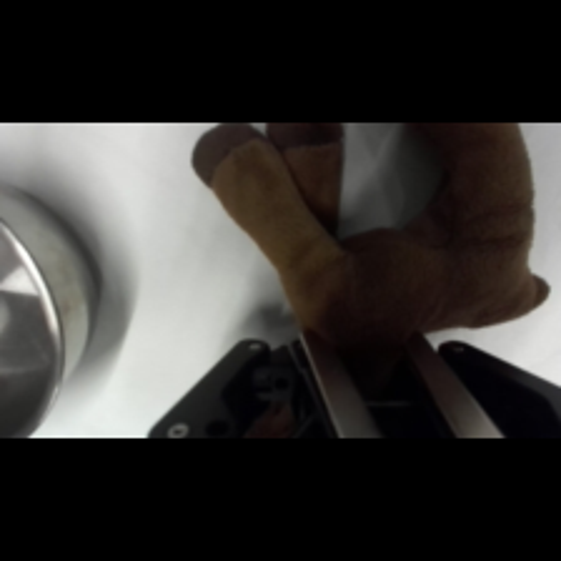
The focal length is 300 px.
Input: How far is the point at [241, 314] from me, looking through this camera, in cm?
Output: Maybe 16.0 cm.
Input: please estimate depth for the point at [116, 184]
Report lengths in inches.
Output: 5.6 in or so.
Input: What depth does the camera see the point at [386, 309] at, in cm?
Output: That's 10.9 cm.
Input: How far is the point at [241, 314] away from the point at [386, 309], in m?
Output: Straight line: 0.078 m.
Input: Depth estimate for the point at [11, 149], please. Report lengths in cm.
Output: 13.7 cm or so.
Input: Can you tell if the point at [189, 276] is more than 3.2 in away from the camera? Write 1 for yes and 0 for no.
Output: 1
